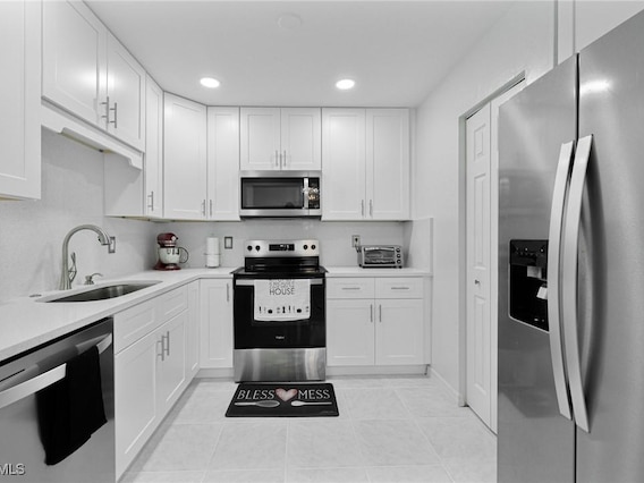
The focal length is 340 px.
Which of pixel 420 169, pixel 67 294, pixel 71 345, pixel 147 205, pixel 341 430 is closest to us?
pixel 71 345

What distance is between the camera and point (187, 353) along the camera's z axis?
2.55 metres

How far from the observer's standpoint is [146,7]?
1806 millimetres

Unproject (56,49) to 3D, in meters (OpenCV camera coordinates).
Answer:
(-1.22, -0.88, 1.51)

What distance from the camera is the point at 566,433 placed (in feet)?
3.12

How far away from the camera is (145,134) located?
2499 mm

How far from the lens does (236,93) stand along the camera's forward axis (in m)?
2.91

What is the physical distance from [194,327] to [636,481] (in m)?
2.62

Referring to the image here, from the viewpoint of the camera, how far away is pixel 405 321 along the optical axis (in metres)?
3.01

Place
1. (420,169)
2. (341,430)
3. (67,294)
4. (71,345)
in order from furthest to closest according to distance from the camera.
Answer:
(420,169)
(341,430)
(67,294)
(71,345)

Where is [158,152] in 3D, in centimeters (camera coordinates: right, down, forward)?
(-135, -73, 274)

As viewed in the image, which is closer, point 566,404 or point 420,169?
point 566,404

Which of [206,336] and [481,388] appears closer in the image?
[481,388]

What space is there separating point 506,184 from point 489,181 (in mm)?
1050

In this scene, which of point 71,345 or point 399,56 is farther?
point 399,56

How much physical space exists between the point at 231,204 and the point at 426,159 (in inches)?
72.2

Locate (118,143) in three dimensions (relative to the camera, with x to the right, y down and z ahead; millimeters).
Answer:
(-1302, -626, 2128)

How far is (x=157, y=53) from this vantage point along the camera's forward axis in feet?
7.41

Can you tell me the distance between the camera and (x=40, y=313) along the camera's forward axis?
1307 mm

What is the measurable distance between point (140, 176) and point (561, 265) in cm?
261

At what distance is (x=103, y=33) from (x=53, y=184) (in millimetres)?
912

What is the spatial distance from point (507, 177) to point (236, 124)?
262 centimetres

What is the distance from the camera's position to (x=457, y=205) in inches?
98.0
